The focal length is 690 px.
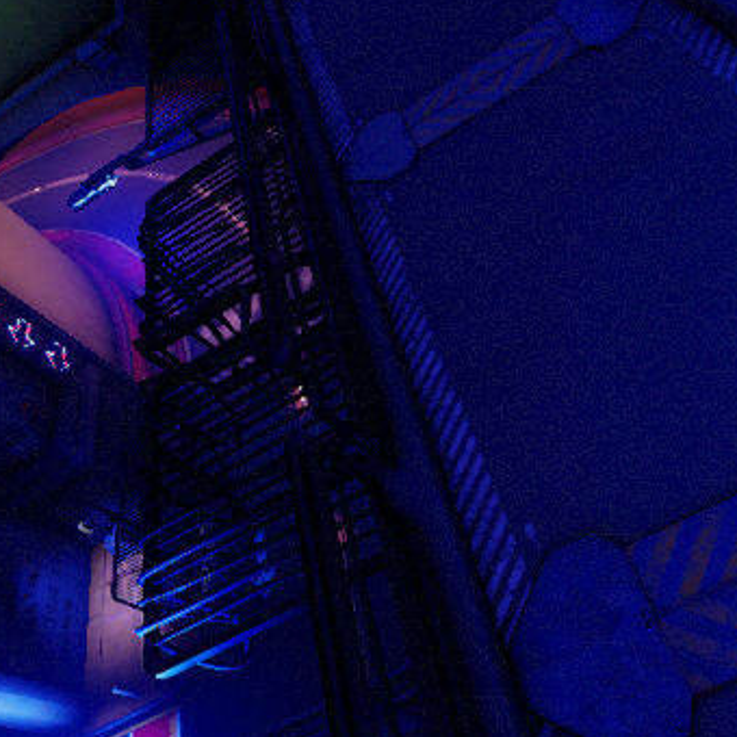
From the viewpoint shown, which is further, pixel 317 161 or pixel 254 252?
pixel 317 161

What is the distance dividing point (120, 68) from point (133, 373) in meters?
15.8

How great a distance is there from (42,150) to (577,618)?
59779 millimetres

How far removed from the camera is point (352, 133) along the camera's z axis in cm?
724

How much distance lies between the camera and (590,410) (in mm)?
4052

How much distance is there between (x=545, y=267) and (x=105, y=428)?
74.3ft

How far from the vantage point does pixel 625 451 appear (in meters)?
3.79

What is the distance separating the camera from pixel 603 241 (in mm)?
4734

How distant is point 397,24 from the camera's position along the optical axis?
26.5 feet

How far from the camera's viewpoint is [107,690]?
2200cm

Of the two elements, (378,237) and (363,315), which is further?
(378,237)

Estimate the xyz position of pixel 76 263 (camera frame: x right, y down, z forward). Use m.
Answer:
(-14.51, -5.17, 36.63)

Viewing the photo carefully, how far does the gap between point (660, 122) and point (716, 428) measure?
2.63 metres

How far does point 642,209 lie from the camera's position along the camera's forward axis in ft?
15.5

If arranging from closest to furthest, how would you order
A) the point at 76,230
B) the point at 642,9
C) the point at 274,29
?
1. the point at 642,9
2. the point at 274,29
3. the point at 76,230

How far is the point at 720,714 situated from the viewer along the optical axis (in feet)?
9.43

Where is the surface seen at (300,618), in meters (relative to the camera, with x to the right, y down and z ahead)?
(-1.91, 7.32, 20.01)

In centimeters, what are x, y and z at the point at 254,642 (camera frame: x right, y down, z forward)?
(-328, 813, 2038)

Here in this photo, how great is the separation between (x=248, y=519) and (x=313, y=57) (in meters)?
6.00

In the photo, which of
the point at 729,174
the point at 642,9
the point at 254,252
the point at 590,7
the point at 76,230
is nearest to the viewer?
the point at 254,252

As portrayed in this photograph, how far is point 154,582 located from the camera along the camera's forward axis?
548 cm

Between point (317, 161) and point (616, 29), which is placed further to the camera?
point (317, 161)

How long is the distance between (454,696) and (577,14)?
590 cm
